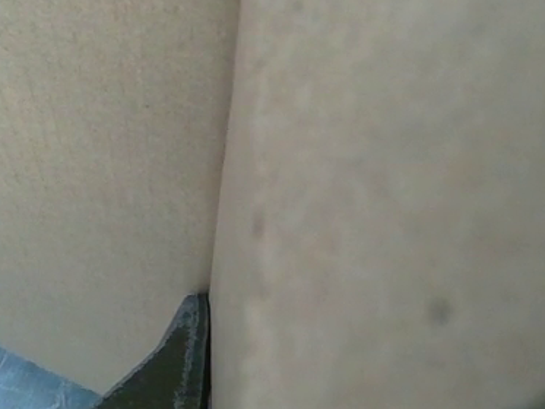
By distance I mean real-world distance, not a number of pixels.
A straight line from pixel (178, 253) to pixel (192, 306) would be two centimetres long.
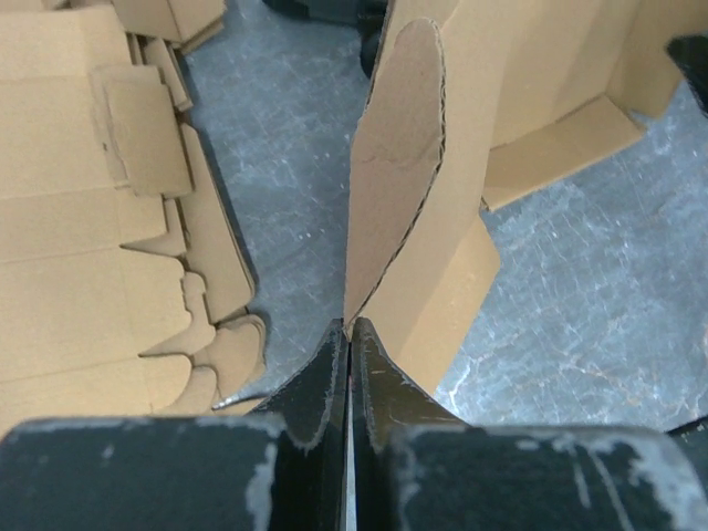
A straight line from pixel (664, 396) to pixel (73, 353) would be fifty-five centimetres long.
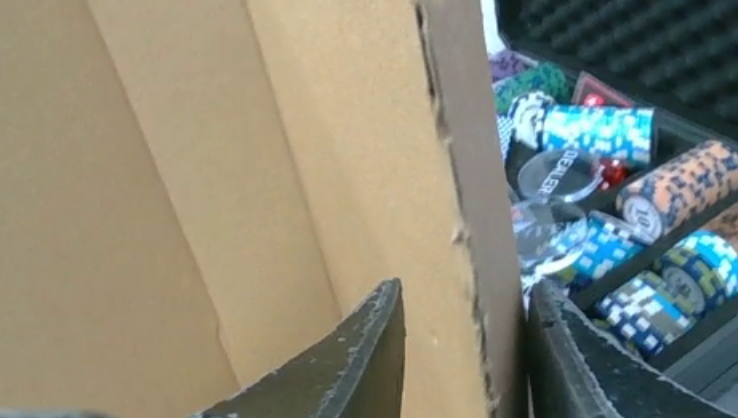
A straight line from pixel (45, 119) to pixel (605, 399) would be twenty centimetres long.
